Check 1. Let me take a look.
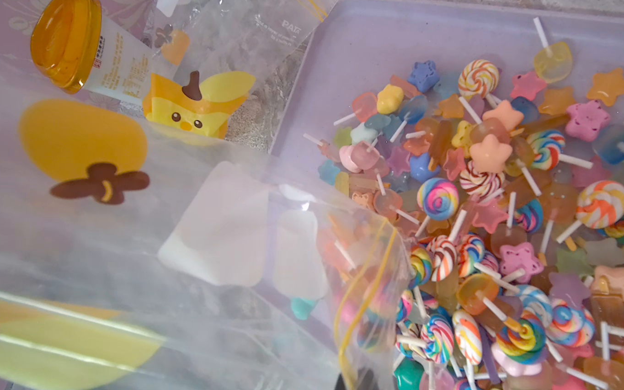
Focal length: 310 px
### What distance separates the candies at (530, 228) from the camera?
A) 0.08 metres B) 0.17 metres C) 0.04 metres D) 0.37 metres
B)

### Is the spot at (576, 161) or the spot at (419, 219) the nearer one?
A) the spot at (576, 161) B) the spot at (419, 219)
A)

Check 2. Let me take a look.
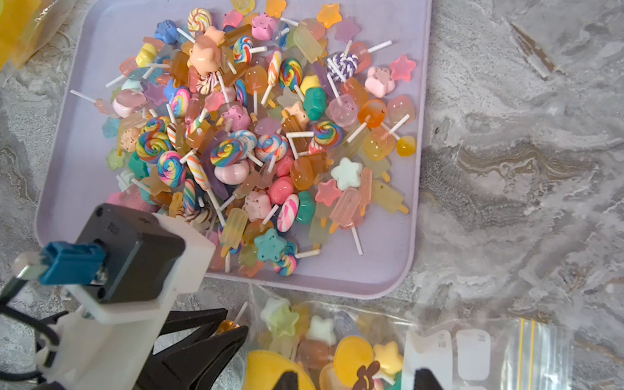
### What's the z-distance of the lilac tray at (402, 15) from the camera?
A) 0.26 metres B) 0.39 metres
A)

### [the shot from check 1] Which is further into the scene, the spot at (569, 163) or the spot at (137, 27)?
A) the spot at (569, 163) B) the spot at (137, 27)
B)

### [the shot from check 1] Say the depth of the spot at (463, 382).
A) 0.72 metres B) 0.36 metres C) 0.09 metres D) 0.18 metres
D)

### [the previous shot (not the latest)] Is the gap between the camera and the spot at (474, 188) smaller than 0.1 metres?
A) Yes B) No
B)

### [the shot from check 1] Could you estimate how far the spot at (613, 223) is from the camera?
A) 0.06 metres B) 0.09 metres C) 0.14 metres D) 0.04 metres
C)

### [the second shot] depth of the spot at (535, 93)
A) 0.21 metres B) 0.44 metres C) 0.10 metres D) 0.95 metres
A)

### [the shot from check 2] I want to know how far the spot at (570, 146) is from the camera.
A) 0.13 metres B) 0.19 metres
B)

